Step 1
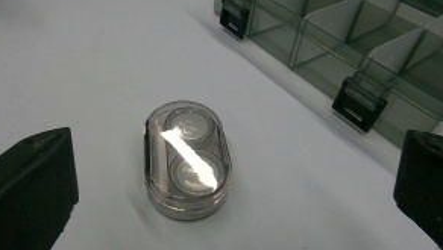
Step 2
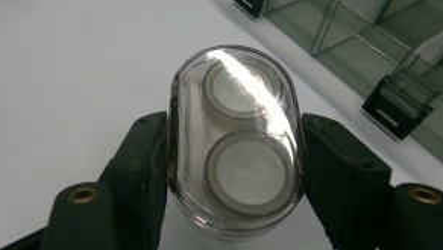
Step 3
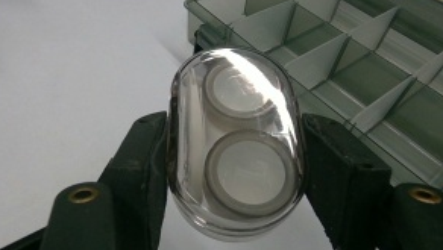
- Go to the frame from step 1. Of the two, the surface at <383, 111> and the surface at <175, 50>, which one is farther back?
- the surface at <175, 50>
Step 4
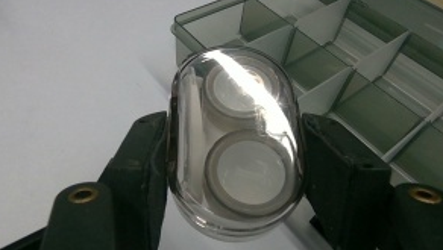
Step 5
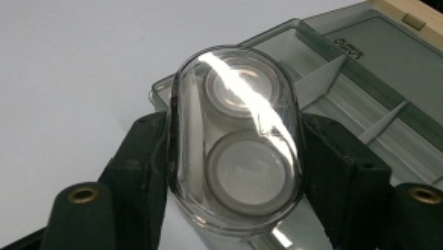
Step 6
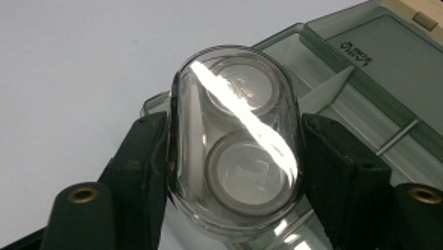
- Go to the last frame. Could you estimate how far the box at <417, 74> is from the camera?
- approximately 26.6cm
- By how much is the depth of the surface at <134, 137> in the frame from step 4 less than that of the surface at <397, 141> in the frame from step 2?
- 9.3cm
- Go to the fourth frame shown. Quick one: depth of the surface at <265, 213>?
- approximately 7.6cm
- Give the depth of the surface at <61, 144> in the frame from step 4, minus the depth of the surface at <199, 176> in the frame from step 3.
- 11.4cm
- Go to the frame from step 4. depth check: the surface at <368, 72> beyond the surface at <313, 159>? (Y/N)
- Y
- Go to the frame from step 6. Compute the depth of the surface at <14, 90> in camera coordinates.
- approximately 22.0cm
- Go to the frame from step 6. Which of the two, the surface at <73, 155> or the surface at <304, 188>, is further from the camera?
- the surface at <73, 155>
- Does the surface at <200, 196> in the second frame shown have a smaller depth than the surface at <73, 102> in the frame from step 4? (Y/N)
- Y
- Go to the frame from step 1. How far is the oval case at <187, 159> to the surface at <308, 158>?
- approximately 7.3cm
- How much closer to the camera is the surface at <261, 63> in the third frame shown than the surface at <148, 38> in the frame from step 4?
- 16.7cm
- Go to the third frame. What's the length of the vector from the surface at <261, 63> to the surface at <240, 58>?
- approximately 0.6cm
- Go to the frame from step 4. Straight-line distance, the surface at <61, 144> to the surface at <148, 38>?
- approximately 11.1cm
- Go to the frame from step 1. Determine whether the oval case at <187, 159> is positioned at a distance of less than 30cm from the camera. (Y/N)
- Y
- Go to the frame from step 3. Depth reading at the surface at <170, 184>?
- approximately 8.5cm
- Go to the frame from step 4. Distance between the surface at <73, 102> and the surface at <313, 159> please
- approximately 17.6cm
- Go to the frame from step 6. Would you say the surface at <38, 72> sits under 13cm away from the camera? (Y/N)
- N
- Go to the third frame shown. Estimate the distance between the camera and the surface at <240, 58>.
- approximately 9.2cm
